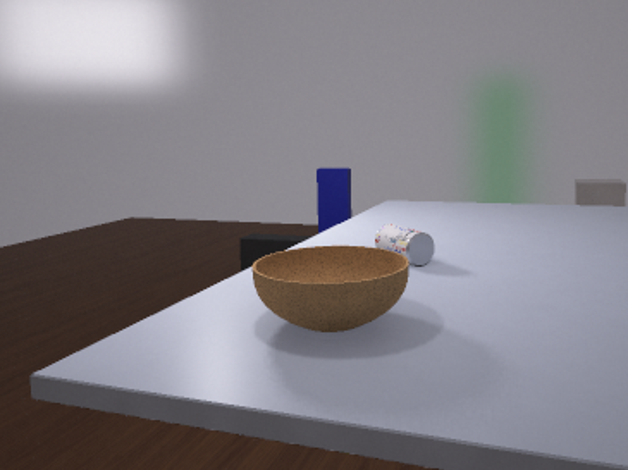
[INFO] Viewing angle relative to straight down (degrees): 79 degrees
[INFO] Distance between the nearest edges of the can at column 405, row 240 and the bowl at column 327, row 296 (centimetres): 19.6 centimeters
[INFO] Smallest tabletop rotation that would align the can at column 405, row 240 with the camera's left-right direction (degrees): 66 degrees
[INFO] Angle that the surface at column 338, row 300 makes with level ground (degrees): 78 degrees
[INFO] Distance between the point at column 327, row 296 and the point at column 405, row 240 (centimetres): 41.0 centimeters
